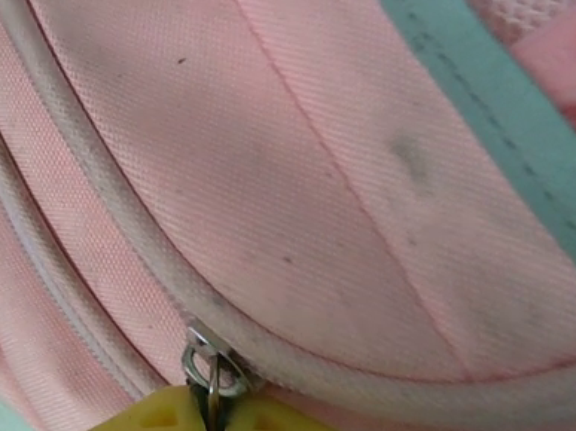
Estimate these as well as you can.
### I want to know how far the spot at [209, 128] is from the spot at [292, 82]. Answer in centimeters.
I get 1.5 centimeters.

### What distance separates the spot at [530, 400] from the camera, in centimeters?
8.0 centimeters or so.

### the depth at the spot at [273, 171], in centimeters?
9.0 centimeters, roughly.

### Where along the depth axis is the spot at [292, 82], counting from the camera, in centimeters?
Close to 9.1 centimeters.

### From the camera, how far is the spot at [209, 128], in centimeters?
9.2 centimeters, roughly.

